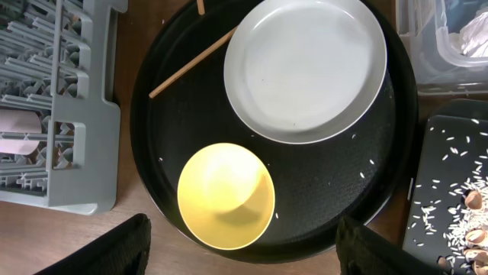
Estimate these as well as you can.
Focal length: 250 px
How much more forward travel do the fingers need to be level with the yellow bowl at <226, 189>? I need it in centimeters.
Answer:
19 cm
How much more forward travel do the fingers need to be level with the plate at <306, 65>? I need it in centimeters.
Answer:
24 cm
How much more forward travel do the fingers need to be level with the round tray at <187, 121>? I need it in centimeters.
Answer:
26 cm
What side-to-side motion aligns the claw with the yellow bowl at <226, 189>? I need it in centimeters.
Answer:
Left by 2 cm
Report the horizontal and vertical correction that brings the gripper in line with the plate at <306, 65>. I need it in centimeters.
Answer:
Right by 8 cm / up by 2 cm
